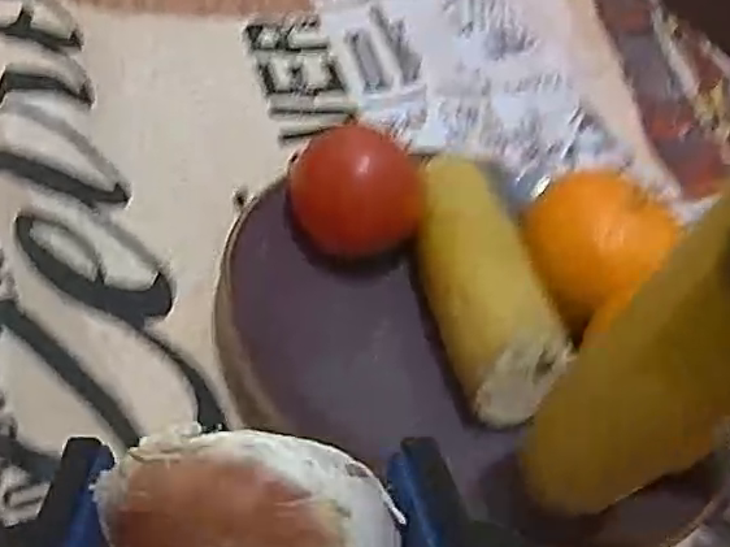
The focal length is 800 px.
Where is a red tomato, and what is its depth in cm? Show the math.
Location: (352, 183)
Edge pixels: (328, 132), (383, 253)
Size in the image = sqrt((383 - 328)^2 + (253 - 132)^2) = 133 px
Physical size: about 4.6 cm
Depth = focal length * physical size / size in the image = 800 * 4.6 / 133 = 27.7 cm
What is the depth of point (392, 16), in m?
0.41
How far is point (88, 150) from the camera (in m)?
0.31
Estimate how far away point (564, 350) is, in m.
0.24
